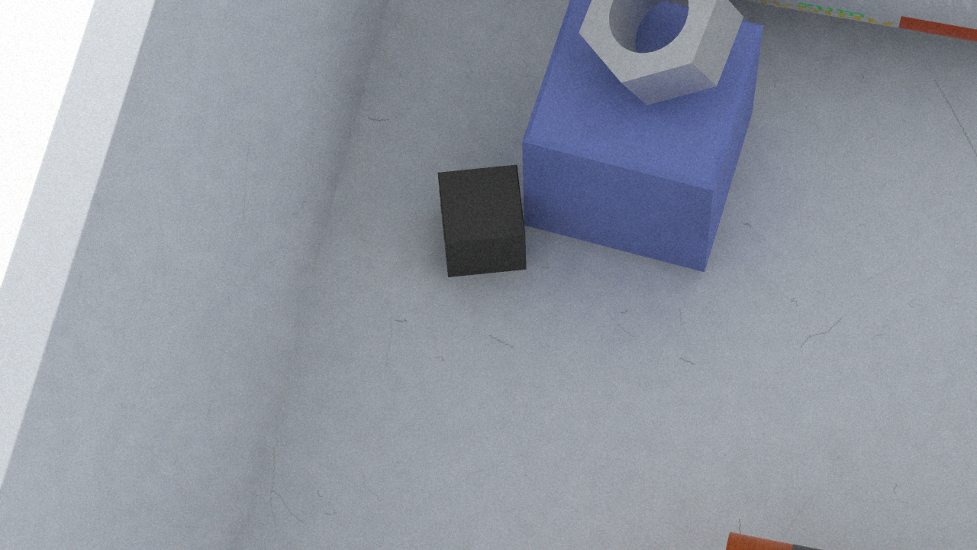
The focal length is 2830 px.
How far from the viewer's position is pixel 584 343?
2.385ft

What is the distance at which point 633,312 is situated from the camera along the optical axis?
0.73m

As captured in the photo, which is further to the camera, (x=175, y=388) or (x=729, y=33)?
(x=729, y=33)

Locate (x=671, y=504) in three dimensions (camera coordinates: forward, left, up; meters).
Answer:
(0.707, -0.046, -0.057)

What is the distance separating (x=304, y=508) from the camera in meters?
0.71

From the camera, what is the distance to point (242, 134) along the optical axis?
61.8 centimetres

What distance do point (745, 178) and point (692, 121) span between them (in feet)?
0.17

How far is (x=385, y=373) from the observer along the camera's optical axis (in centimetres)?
72.5

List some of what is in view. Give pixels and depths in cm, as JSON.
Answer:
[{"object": "nut", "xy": [671, 63], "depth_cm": 68.0}, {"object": "block", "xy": [634, 147], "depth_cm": 69.6}]

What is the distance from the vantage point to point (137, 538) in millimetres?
591

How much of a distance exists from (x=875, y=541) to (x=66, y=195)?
0.27 meters

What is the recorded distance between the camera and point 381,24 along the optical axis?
76.8cm

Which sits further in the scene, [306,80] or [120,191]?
[306,80]

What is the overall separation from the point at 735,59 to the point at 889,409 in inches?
3.82

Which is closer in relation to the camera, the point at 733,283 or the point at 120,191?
the point at 120,191

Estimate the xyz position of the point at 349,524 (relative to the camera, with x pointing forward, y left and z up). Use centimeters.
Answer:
(70.7, 3.5, -6.2)

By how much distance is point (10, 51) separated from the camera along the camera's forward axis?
2.532 feet

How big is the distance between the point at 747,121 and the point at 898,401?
0.09m
